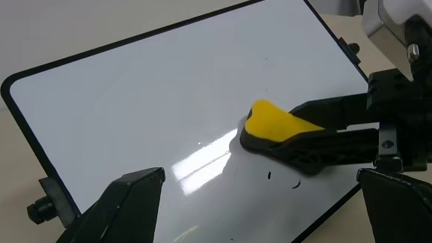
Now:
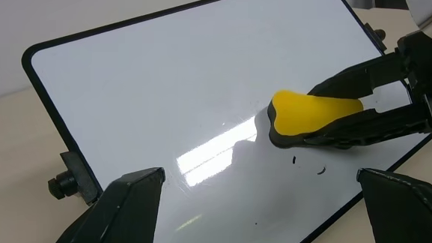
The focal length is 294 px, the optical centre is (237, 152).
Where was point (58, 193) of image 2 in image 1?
[36, 218]
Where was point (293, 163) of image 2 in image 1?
[269, 178]
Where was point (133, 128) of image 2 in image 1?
[111, 152]
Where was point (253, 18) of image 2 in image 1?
[228, 38]
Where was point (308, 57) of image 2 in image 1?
[283, 74]
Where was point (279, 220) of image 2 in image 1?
[254, 236]
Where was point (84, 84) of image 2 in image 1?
[63, 111]
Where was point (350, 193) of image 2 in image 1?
[324, 206]
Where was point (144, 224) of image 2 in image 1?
on the gripper
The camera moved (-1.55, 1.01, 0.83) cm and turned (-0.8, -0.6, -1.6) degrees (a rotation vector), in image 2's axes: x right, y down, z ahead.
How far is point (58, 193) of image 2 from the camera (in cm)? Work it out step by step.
Match in image 1: (36, 218)
Lens distortion: small
Without the rotation = (36, 218) rotated by (0.8, 0.6, 1.6) degrees = (39, 208)
Shift in x = 39 - 58 = -19 px
Pixels from centre = 39 - 237 = -198 px
Depth = (focal length × move right - pixels from centre × move ahead) / shift = (294 × (-1.55) - (-198) × 0.83) / (-19) = (-455.7 - (-164.34)) / (-19) = -291.36 / (-19) = 15.3 cm
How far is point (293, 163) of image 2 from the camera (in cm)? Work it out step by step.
Match in image 1: (269, 178)
Lens distortion: small
Without the rotation = (269, 178) rotated by (0.8, 0.6, 1.6) degrees = (271, 175)
Shift in x = 271 - 293 = -22 px
Pixels from centre = 271 - 237 = 34 px
Depth = (focal length × move right - pixels from centre × move ahead) / shift = (294 × (-1.55) - 34 × 0.83) / (-22) = (-455.7 - 28.22) / (-22) = -483.92 / (-22) = 22.0 cm
